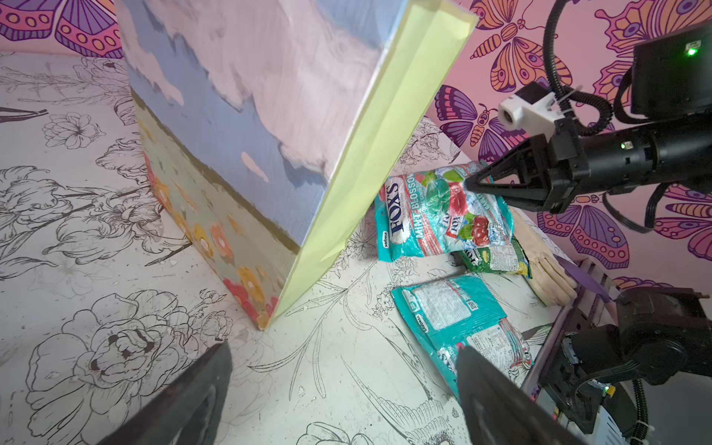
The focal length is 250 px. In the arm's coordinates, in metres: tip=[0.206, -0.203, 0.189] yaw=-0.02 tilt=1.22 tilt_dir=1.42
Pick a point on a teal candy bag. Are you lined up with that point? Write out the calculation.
Teal candy bag: at (434, 218)
Going straight down, the gripper lands at: (273, 414)
Gap right in the image ≈ 0.158 m
Gap up in the image ≈ 0.192 m
Image right, in the arm's axes = (cos(yaw), sin(yaw)) = (cos(-0.02), sin(-0.02)) = (1.000, -0.020)
Image up, in the arm's axes = (-sin(yaw), cos(yaw)) = (0.020, 1.000)
Move = gap right * image right + gap up * image up = 0.158 * (1.000, -0.020) + 0.192 * (0.020, 1.000) = (0.162, 0.189) m
New position = tip + move = (0.206, -0.203) + (0.162, 0.189) = (0.368, -0.014) m
Distance to move = sqrt(0.162^2 + 0.189^2) = 0.249 m
Lined up (within 0.02 m)? 0.249 >= 0.02, so no
